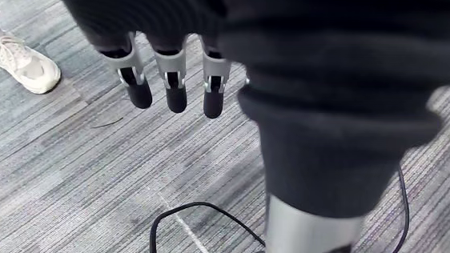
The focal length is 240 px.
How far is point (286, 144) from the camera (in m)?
0.069
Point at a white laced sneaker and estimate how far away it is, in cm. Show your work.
Pixel: (34, 70)
Edges: (9, 73), (29, 48)
Size in the image = sqrt((29 - 9)^2 + (73 - 48)^2) = 32 px
Actual size: about 8.2 cm
Distance = focal length * actual size / size in the image = 240 * 8.2 / 32 = 61.5 cm
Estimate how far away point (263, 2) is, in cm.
5.3
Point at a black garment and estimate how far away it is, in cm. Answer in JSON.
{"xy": [346, 45], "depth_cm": 5.1}
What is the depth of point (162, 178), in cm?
50.8
